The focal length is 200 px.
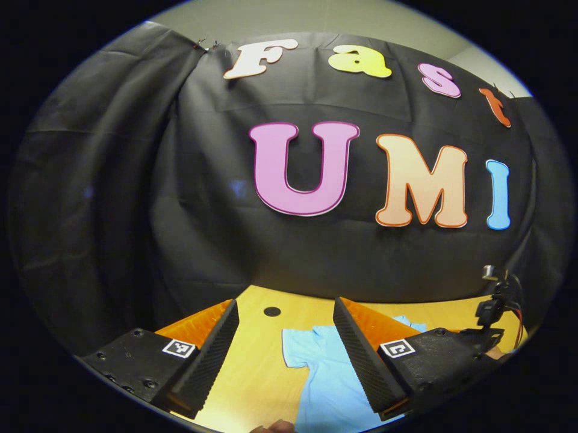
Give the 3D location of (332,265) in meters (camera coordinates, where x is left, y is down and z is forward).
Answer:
(-0.134, 0.170, 0.561)

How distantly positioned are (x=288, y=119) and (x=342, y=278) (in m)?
0.586

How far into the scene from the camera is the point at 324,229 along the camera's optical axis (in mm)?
542

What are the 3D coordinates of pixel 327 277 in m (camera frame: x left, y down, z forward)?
(-0.123, 0.220, 0.574)

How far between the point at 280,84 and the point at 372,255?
0.718 m

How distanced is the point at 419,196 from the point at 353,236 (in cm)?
23.6

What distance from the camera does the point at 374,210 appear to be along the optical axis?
0.495 m

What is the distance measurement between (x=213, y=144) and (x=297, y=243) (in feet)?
1.569

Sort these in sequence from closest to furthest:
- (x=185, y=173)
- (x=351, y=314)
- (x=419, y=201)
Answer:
(x=351, y=314) → (x=419, y=201) → (x=185, y=173)

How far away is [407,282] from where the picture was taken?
49.9 cm

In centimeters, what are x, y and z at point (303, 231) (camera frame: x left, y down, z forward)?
(-4.3, 4.9, 56.0)

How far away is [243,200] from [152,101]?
0.661 m

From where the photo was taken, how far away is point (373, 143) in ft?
1.538

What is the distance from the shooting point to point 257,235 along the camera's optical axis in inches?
23.81

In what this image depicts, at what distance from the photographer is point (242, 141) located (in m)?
0.566

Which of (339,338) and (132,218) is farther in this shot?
(132,218)

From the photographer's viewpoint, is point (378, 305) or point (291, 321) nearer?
point (291, 321)

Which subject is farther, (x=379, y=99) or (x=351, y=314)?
(x=379, y=99)

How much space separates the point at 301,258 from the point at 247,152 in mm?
413

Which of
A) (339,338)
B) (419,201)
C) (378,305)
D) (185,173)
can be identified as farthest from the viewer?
(185,173)

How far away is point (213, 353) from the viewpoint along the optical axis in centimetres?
7.4

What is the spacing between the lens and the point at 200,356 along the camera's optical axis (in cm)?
6.2

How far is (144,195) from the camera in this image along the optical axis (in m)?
0.595
